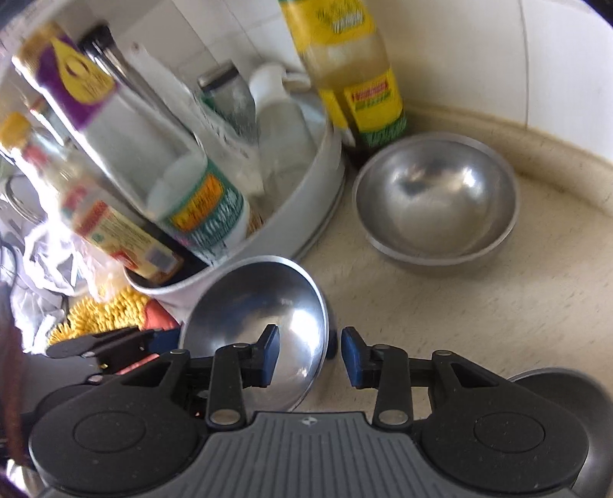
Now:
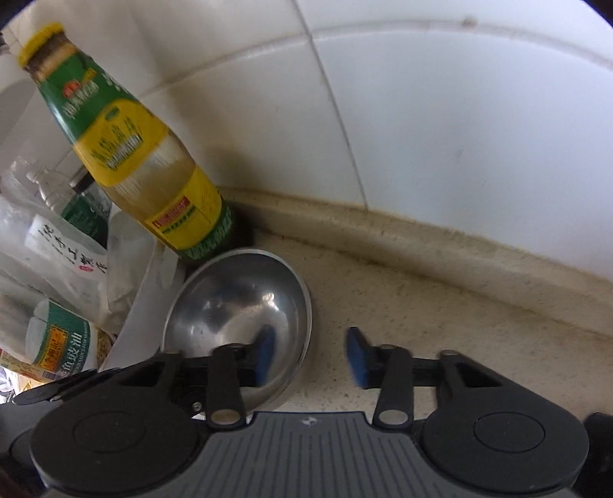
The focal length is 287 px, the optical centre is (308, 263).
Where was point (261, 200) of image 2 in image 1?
[429, 110]
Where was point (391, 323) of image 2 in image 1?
[546, 219]
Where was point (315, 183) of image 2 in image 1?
[489, 99]
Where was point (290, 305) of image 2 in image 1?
[491, 177]
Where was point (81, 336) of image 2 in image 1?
[236, 198]
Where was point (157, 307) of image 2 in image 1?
[325, 185]
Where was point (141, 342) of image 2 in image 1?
[304, 217]
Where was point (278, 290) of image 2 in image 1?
[478, 166]
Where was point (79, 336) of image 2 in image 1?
[234, 197]
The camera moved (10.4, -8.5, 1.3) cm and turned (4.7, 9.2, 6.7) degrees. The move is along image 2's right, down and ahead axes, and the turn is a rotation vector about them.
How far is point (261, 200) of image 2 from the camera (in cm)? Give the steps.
In image 1: (429, 110)
Lens distortion: too large to triangulate
Estimated depth ≈ 24.8 cm
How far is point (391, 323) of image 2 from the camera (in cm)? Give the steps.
In image 1: (546, 219)
Lens distortion: too large to triangulate
Estimated depth ≈ 19.4 cm
